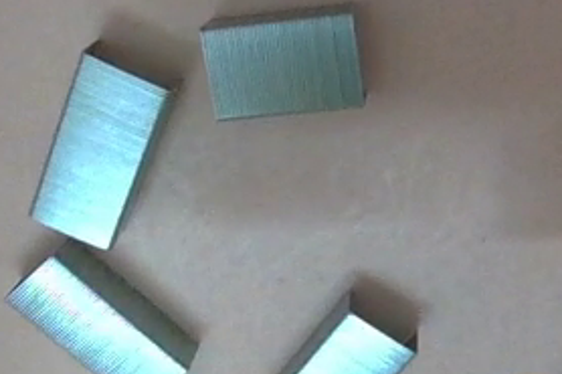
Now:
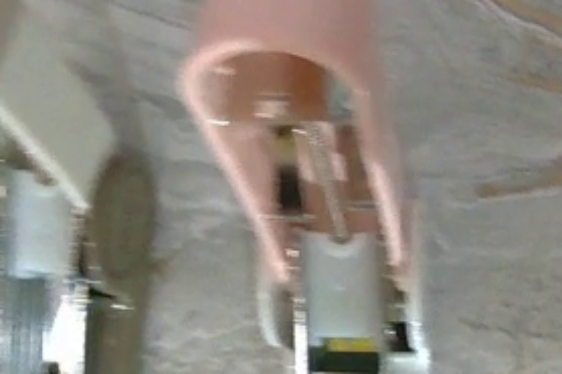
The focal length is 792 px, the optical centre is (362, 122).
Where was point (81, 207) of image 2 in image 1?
out of view
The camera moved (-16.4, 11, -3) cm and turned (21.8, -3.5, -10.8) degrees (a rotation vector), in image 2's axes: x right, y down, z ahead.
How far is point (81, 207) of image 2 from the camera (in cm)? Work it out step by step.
In image 1: out of view, so can't triangulate
Depth by eye ≈ 13.4 cm
